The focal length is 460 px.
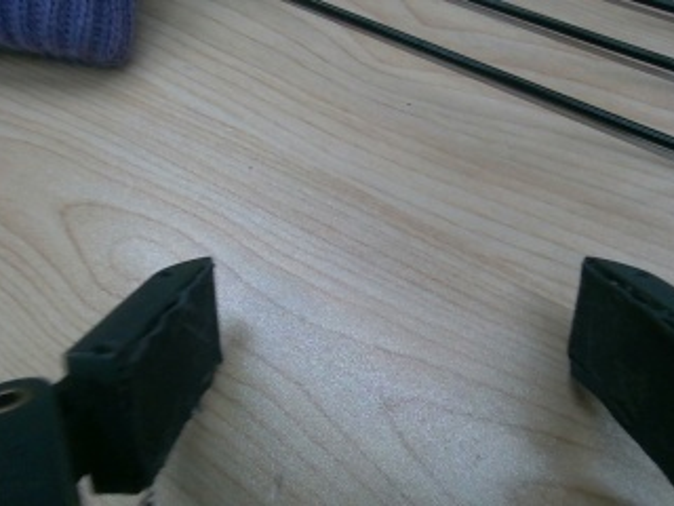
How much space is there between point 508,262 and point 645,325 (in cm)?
4.4

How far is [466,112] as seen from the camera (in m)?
0.135

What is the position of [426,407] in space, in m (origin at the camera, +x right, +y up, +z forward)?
(0.019, -0.033, 0.095)

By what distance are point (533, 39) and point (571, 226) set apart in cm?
7.4

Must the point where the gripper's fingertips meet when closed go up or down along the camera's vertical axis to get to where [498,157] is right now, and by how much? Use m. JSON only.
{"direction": "up", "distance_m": 0.033}

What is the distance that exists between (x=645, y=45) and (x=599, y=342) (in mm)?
123

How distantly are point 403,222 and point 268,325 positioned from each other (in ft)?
0.140

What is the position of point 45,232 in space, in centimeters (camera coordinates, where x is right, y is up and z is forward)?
(-7.5, 0.5, 12.1)

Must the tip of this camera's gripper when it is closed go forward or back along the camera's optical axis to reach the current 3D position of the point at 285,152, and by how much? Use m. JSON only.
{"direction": "forward", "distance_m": 0.019}

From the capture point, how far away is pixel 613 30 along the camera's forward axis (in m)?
0.150

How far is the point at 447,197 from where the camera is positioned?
121mm

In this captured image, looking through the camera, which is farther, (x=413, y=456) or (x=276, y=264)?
(x=276, y=264)

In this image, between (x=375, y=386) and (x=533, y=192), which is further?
(x=533, y=192)

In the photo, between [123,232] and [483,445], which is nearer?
[483,445]

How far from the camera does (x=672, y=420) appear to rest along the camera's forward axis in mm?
64

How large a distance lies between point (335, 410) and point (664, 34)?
162mm

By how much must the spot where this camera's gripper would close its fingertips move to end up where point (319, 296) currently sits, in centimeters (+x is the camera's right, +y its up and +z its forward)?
(-1.7, -0.4, -0.3)

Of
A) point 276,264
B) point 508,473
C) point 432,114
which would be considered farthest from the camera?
point 432,114

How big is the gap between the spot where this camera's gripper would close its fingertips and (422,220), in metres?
0.018

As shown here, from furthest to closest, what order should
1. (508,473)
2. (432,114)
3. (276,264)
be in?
(432,114) > (276,264) > (508,473)

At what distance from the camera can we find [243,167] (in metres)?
0.128

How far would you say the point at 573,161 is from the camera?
125mm

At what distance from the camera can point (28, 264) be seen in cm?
11.6

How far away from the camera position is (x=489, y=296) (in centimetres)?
10.7

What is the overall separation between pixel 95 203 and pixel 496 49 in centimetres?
13.1

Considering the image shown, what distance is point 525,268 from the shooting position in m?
0.110

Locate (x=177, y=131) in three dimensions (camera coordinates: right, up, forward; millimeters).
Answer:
(-47, 36, 136)
